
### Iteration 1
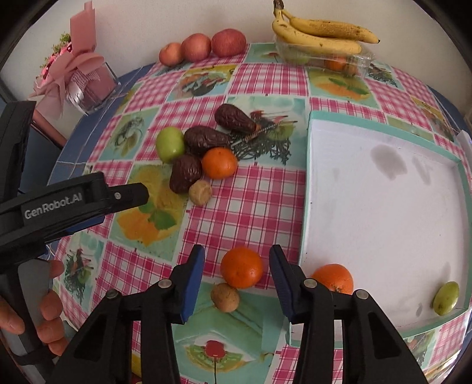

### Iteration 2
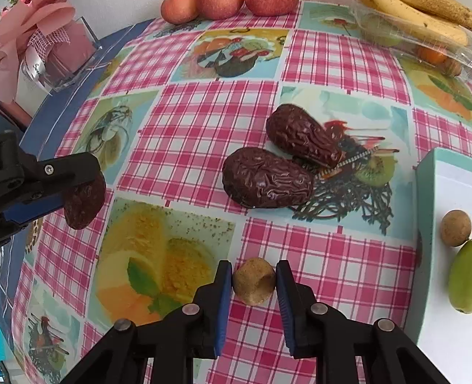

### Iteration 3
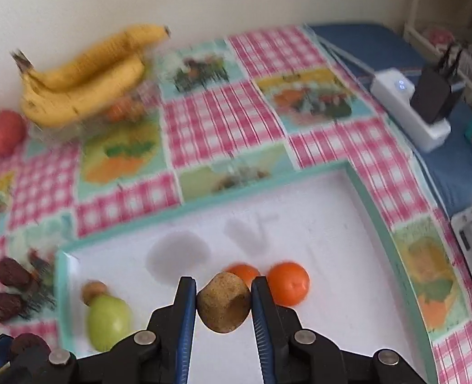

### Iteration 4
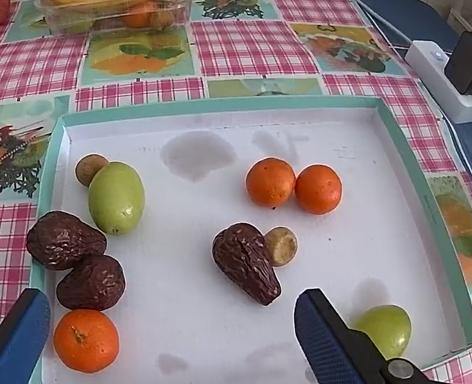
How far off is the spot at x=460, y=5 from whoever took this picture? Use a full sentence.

The camera sees the spot at x=460, y=5 at a depth of 53.6 cm.

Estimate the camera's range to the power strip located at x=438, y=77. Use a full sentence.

The power strip located at x=438, y=77 appears at a camera distance of 37.3 cm.

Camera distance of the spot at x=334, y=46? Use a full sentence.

From the look of it, the spot at x=334, y=46 is 40.6 cm from the camera.

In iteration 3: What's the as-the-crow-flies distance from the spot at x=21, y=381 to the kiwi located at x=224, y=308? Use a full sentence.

In the real scene, the spot at x=21, y=381 and the kiwi located at x=224, y=308 are separated by 12.0 cm, point to point.

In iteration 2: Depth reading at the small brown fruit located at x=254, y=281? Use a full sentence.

The camera's distance to the small brown fruit located at x=254, y=281 comes out to 10.8 cm.

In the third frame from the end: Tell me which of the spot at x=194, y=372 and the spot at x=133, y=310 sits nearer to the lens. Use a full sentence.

Looking at the spot at x=194, y=372 and the spot at x=133, y=310, what sits nearer the lens is the spot at x=194, y=372.

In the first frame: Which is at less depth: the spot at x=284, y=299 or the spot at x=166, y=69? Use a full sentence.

Between the spot at x=284, y=299 and the spot at x=166, y=69, the one more in the foreground is the spot at x=284, y=299.

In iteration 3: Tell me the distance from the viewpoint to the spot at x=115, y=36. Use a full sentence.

From the look of it, the spot at x=115, y=36 is 27.9 cm from the camera.

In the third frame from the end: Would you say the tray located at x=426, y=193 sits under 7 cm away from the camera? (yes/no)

no

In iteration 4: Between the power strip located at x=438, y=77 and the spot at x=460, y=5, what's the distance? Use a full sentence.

The actual distance between the power strip located at x=438, y=77 and the spot at x=460, y=5 is close to 32.7 cm.

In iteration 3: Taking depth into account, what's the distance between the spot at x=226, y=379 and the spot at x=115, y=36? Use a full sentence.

A string stretched from the spot at x=226, y=379 to the spot at x=115, y=36 would measure 37.8 cm.

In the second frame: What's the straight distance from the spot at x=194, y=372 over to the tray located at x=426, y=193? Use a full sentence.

The distance separating the spot at x=194, y=372 and the tray located at x=426, y=193 is roughly 19.3 cm.

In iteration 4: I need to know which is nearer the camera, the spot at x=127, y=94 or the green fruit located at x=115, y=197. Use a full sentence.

Depth-wise, of the spot at x=127, y=94 and the green fruit located at x=115, y=197, the nearer is the green fruit located at x=115, y=197.

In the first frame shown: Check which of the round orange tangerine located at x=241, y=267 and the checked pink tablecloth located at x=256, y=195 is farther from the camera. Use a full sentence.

Given the round orange tangerine located at x=241, y=267 and the checked pink tablecloth located at x=256, y=195, the farther one from the lens is the checked pink tablecloth.

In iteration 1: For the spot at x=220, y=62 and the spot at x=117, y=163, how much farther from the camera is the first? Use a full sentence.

Seen from the camera, the spot at x=220, y=62 lies further off than the spot at x=117, y=163 by about 5.0 cm.

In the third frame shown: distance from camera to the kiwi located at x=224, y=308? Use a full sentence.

From the lens, the kiwi located at x=224, y=308 is about 10.6 cm away.

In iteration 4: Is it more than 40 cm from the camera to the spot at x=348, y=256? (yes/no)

no

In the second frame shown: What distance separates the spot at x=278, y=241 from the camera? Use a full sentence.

The photo places the spot at x=278, y=241 at a depth of 13.4 cm.

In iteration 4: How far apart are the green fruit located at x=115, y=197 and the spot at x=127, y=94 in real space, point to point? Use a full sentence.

Between the green fruit located at x=115, y=197 and the spot at x=127, y=94, the distance is 13.7 cm.

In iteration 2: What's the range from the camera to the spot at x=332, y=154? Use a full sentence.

From where the picture was taken, the spot at x=332, y=154 is about 13.1 cm away.

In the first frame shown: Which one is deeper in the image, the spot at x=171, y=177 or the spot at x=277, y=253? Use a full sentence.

Of the spot at x=277, y=253 and the spot at x=171, y=177, the one farther from the camera is the spot at x=171, y=177.

